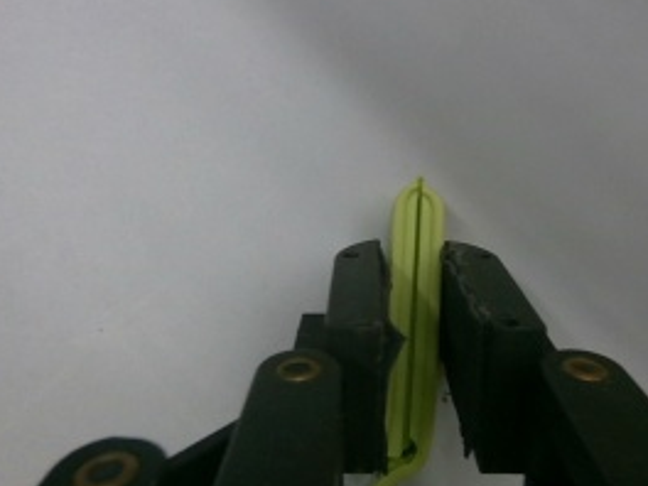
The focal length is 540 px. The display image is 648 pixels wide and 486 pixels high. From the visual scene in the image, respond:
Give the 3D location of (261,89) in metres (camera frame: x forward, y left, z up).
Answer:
(0.124, 0.014, 0.035)

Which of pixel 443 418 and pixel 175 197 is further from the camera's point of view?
pixel 175 197

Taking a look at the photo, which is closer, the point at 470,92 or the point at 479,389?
the point at 479,389

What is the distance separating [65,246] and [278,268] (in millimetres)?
45

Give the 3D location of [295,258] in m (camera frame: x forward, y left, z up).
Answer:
(0.116, 0.006, -0.003)

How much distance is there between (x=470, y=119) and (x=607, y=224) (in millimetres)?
40

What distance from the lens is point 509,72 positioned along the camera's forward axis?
125mm

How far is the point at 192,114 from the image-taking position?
12.3 cm

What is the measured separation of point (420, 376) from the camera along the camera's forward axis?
8.9 centimetres

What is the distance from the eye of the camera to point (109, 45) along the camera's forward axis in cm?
12.7

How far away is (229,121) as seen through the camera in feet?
0.40

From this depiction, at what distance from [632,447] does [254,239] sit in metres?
0.08

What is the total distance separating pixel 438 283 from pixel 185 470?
5.0cm

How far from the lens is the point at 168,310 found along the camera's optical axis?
113 millimetres

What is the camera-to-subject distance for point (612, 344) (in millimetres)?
111

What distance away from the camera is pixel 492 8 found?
129 mm

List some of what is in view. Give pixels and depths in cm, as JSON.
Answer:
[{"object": "slim yellow-green plastic strip", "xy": [416, 303], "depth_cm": 9.1}]

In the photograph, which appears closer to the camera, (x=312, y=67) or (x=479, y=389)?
(x=479, y=389)
